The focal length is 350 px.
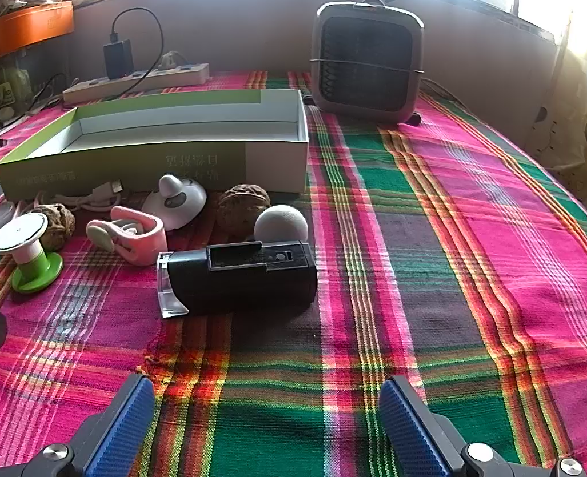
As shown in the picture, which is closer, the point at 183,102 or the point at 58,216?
the point at 58,216

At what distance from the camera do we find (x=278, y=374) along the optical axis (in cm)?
12.1

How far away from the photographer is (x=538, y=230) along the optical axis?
0.221 m

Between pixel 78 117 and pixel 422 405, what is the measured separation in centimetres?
39.6

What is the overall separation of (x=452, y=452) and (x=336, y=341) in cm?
7.3

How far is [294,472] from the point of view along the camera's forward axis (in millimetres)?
91

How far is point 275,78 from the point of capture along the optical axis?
548 millimetres

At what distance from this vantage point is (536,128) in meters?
0.632

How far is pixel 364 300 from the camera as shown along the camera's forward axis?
155 millimetres

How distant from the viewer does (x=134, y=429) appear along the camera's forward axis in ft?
0.269

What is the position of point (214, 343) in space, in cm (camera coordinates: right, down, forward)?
(-3.1, 4.1, 13.1)

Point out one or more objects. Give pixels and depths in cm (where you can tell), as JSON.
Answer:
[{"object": "white round gadget", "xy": [175, 197], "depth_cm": 18.3}, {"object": "green-based white stand", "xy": [30, 249], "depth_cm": 13.8}, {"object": "shallow green-and-white cardboard box", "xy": [152, 163], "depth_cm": 20.6}, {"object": "small grey heater", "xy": [367, 66], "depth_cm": 32.9}, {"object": "clear cap", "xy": [168, 294]}]

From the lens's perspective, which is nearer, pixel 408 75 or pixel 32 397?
pixel 32 397

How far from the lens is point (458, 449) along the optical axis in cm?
6.7

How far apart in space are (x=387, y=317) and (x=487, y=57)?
697 millimetres

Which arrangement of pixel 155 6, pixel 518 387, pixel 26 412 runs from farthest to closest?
pixel 155 6 > pixel 518 387 > pixel 26 412

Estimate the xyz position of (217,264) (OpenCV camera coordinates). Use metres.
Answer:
(-0.030, 0.010, 0.137)

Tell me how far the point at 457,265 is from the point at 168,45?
0.673 meters
